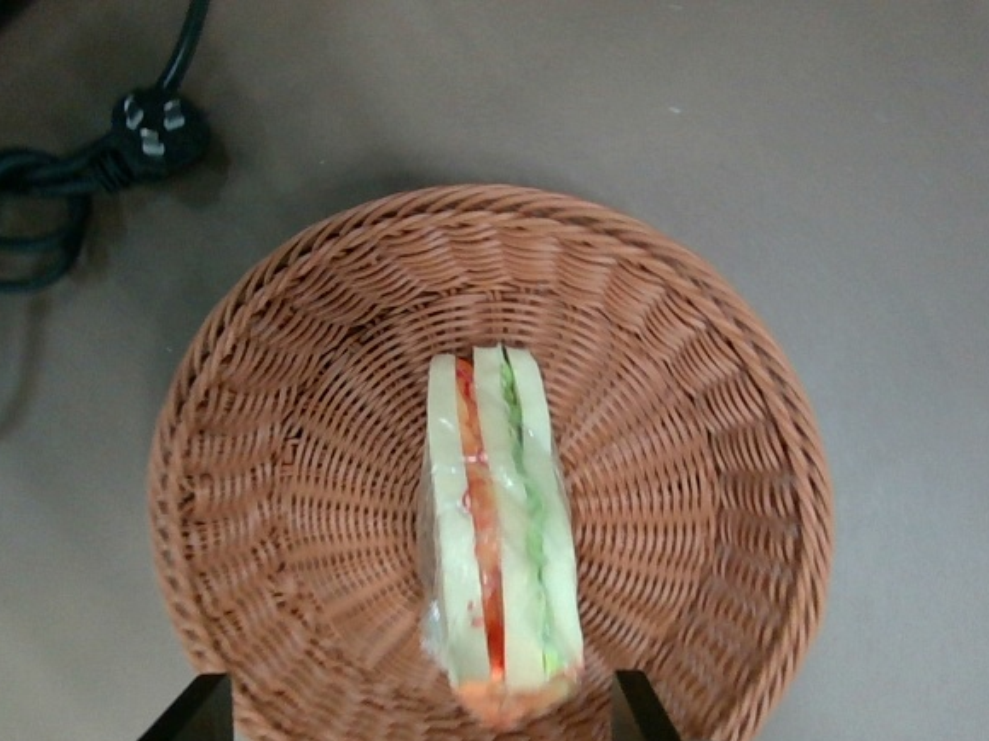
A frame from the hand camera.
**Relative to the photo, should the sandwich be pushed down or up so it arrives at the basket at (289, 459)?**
up

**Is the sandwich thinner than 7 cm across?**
Yes

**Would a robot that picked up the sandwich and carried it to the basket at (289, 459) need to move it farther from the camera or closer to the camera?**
farther

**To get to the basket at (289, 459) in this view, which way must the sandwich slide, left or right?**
left

